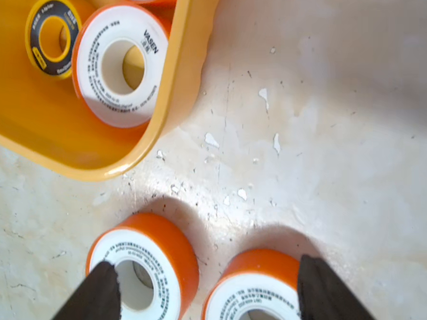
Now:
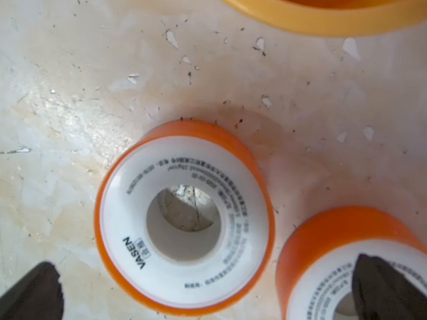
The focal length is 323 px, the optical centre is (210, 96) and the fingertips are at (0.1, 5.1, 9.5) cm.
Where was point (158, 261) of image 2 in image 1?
[127, 312]
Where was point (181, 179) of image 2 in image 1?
[124, 256]
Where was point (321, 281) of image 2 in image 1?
[220, 311]
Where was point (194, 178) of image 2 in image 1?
[129, 254]
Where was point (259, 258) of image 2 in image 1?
[178, 302]
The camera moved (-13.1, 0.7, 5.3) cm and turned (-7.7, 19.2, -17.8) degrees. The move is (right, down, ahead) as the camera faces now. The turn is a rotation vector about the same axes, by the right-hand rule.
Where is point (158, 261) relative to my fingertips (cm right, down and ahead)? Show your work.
In image 1: (127, 312)
Lens distortion: small
Corrected for the turn = (127, 312) rotated by (7.7, -19.2, 17.8) degrees = (-58, 232)
Parallax in x = -58 − 158 = -216 px
Pixels from centre = -58 − 210 = -268 px
Depth = (focal length × move right − pixels from centre × move ahead) ÷ parallax = (323 × (-13.1) − (-268) × 5.3) ÷ (-216) = (-4231.3 − (-1420.4)) ÷ (-216) = -2810.9 ÷ (-216) = 13.0 cm
Right of the camera ≈ -2.1 cm
Down from the camera ≈ 6.2 cm
Offset = (right, down, depth) − fingertips = (-2.1, 6.2, 13.0) − (0.1, 5.1, 9.5) = (-2.2, 1.1, 3.5) cm
Would closing now pinch that exact spot? no
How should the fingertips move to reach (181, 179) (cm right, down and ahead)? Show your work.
In image 1: (124, 256)
Lens distortion: small
Corrected for the turn = (124, 256) rotated by (7.7, -19.2, 17.8) degrees = (-46, 174)
Parallax in x = -46 − 181 = -227 px
Pixels from centre = -46 − 210 = -256 px
Depth = (focal length × move right − pixels from centre × move ahead) ÷ parallax = (323 × (-13.1) − (-256) × 5.3) ÷ (-227) = (-4231.3 − (-1356.8)) ÷ (-227) = -2874.5 ÷ (-227) = 12.7 cm
Right of the camera ≈ -1.1 cm
Down from the camera ≈ 3.0 cm
Offset = (right, down, depth) − fingertips = (-1.1, 3.0, 12.7) − (0.1, 5.1, 9.5) = (-1.2, -2.1, 3.2) cm
Would closing now pinch that exact spot? no
